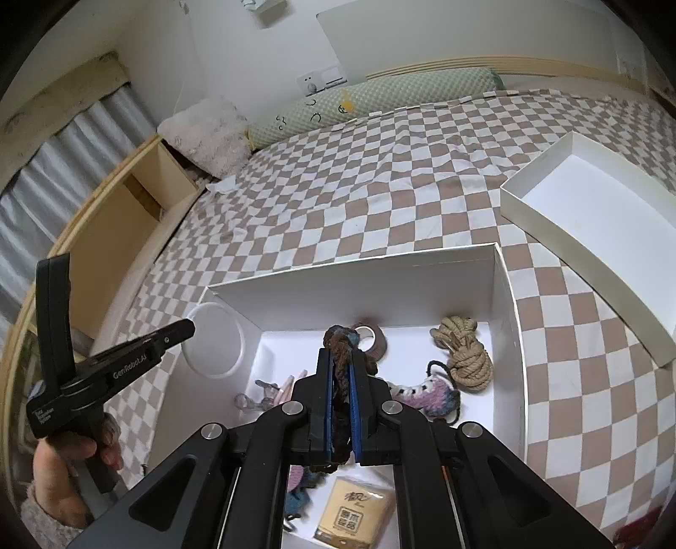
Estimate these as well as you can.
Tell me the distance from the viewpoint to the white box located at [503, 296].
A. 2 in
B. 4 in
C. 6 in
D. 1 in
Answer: C
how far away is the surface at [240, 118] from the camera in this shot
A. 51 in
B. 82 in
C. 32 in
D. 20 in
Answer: C
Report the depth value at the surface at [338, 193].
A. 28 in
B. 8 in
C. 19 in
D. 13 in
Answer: C
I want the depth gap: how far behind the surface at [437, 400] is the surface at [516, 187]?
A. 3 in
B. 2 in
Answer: A
